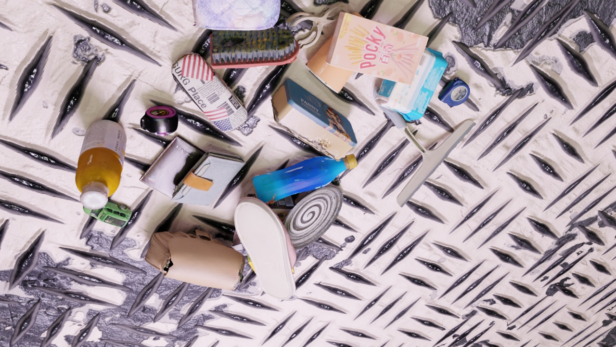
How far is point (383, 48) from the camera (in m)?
0.72
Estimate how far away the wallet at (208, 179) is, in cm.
86.4
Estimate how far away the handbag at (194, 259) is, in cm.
93.6
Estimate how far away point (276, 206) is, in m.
0.94
